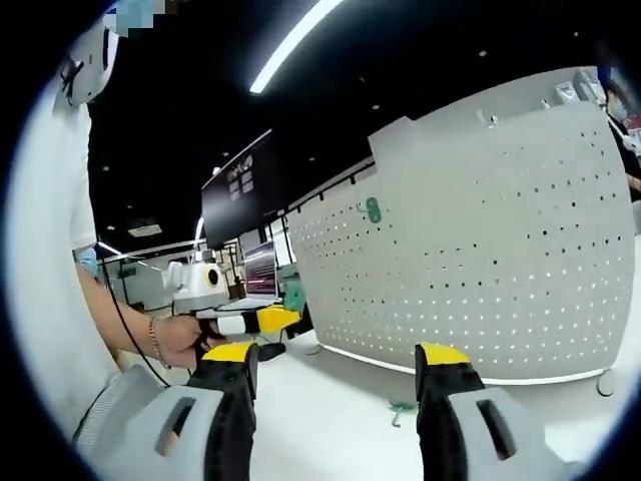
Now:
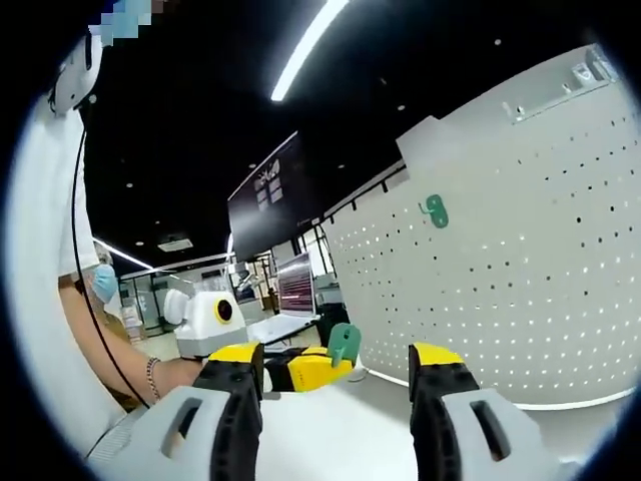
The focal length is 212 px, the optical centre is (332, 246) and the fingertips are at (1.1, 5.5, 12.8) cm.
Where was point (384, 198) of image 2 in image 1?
[349, 192]
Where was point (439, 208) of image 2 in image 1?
[375, 209]
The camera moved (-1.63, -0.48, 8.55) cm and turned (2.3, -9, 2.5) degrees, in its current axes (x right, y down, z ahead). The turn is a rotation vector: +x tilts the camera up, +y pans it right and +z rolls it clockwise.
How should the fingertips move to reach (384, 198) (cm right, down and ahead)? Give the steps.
Match in image 1: (349, 192)
Lens distortion: too large to triangulate
Estimated depth ≈ 33.3 cm
Right of the camera ≈ 8.3 cm
Down from the camera ≈ -7.8 cm
From the fingertips = (right, down, depth) - fingertips = (8.3, -7.8, 33.3) - (1.1, 5.5, 12.8) = (7.2, -13.3, 20.5) cm
Between the fingers? no
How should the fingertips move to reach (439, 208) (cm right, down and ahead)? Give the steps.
Match in image 1: (375, 209)
Lens distortion: too large to triangulate
Estimated depth ≈ 25.2 cm
Right of the camera ≈ 14.0 cm
Down from the camera ≈ -5.0 cm
From the fingertips = (right, down, depth) - fingertips = (14.0, -5.0, 25.2) - (1.1, 5.5, 12.8) = (12.9, -10.5, 12.4) cm
Between the fingers? no
